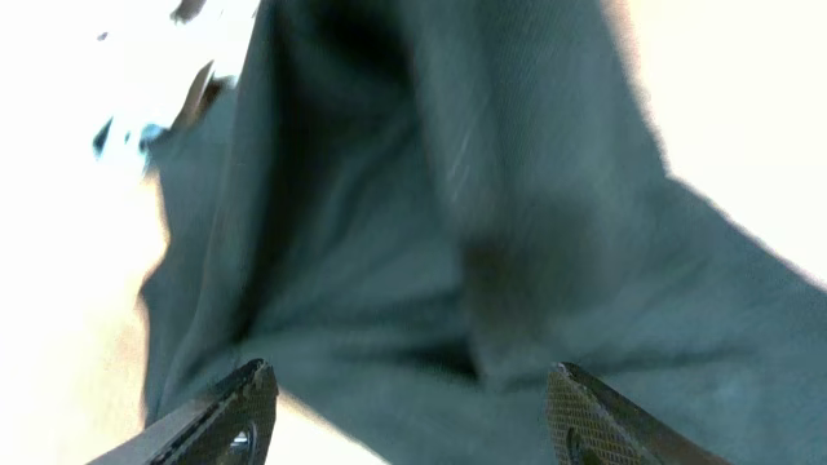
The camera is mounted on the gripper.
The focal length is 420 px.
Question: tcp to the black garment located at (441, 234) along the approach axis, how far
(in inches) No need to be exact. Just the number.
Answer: 6

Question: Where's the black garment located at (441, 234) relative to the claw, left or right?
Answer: right

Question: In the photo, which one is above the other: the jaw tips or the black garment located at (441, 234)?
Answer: the black garment located at (441, 234)

